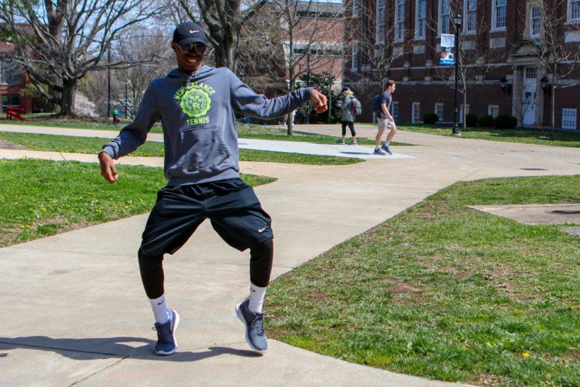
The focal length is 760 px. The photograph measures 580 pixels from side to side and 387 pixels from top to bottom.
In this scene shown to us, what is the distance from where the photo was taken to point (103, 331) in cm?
473

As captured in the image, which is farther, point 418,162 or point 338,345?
point 418,162

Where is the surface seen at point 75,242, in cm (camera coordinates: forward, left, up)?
(747, 212, -48)

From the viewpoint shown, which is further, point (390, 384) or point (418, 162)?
point (418, 162)

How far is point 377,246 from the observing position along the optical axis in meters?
7.35

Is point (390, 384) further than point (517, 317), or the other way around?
point (517, 317)

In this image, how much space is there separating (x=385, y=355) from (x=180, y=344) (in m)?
1.22

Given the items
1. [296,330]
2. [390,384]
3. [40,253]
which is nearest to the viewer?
[390,384]

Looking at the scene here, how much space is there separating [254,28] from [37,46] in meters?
11.6

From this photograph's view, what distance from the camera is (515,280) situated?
5844mm

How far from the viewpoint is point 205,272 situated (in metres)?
6.30

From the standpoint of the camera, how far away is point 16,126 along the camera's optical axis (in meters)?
28.5

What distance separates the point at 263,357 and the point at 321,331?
1.77 feet

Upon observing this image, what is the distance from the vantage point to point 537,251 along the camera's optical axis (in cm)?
695

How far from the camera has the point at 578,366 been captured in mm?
3910

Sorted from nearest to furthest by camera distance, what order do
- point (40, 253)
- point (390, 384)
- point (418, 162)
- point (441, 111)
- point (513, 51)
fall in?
point (390, 384) < point (40, 253) < point (418, 162) < point (513, 51) < point (441, 111)

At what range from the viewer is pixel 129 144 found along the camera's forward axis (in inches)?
179

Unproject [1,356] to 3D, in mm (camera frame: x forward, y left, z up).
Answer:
(4234, 1612, -909)

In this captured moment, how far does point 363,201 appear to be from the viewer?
10422 mm

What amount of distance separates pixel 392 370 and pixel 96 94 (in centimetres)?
6236

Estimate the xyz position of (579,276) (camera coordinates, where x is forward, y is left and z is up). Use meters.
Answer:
(5.90, -2.25, -0.65)

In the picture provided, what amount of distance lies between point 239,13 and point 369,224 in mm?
21118

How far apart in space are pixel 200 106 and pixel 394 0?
46031mm
